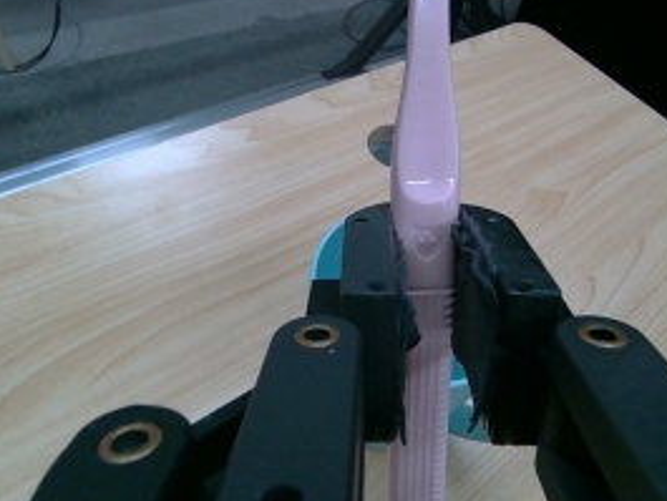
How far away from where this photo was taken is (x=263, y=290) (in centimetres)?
32.8

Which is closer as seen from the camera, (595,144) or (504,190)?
(504,190)

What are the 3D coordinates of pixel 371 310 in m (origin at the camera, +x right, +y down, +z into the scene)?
(0.006, 0.009, 0.079)

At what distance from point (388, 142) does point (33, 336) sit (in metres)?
0.269

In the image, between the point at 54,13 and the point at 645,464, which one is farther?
the point at 54,13

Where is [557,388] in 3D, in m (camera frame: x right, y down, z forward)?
(0.031, 0.019, 0.074)

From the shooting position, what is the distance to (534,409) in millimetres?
82

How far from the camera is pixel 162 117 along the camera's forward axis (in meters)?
1.327

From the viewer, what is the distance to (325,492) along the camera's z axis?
51 mm

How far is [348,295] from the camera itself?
0.259ft

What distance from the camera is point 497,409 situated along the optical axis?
0.270 feet

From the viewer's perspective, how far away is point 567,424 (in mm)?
73

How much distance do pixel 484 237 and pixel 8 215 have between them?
0.333m

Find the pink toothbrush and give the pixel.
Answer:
[429, 132]

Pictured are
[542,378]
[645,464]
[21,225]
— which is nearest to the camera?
[645,464]

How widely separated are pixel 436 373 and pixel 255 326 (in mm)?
222

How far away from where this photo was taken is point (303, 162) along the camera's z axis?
1.301 feet

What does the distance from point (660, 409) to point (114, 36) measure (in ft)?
5.469
